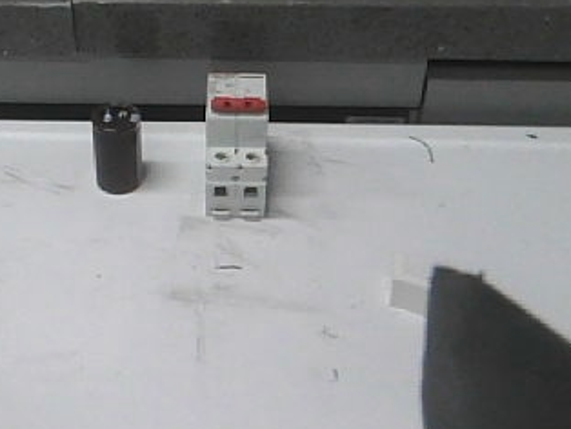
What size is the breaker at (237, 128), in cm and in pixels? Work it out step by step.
Physical size ≈ 8.3 cm
Endpoints: (237, 73), (237, 215)
Apparent size = 215 - 73 = 142 px
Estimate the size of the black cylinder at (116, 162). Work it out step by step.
Physical size ≈ 5.6 cm
Endpoints: (116, 106), (116, 193)
Apparent size = 193 - 106 = 87 px
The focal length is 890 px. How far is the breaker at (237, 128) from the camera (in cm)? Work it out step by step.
Distance from the camera = focal length × physical size / apparent size = 890 × 8.3 / 142 = 52.0 cm
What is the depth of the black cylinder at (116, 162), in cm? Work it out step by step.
Distance from the camera = focal length × physical size / apparent size = 890 × 5.6 / 87 = 57.3 cm
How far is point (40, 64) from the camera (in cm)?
59.6
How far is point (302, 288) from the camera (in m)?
0.487
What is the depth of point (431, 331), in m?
0.115
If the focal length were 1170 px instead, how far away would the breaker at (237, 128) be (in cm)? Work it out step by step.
Distance from the camera = focal length × physical size / apparent size = 1170 × 8.3 / 142 = 68.4 cm
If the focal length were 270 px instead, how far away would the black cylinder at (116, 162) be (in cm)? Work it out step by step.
Distance from the camera = focal length × physical size / apparent size = 270 × 5.6 / 87 = 17.4 cm
